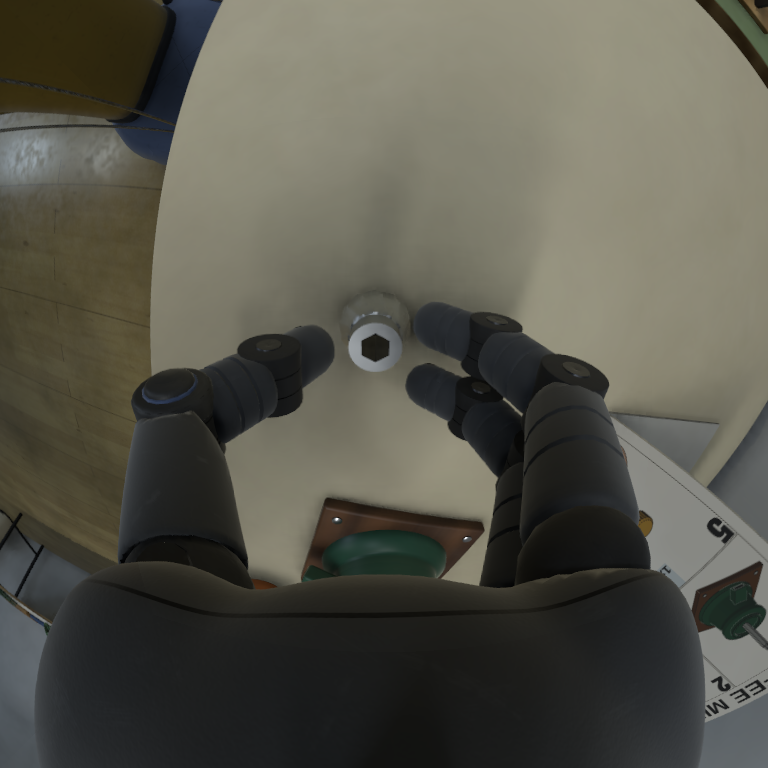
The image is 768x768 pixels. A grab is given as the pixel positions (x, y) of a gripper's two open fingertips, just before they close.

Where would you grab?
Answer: [[320, 323], [429, 322]]

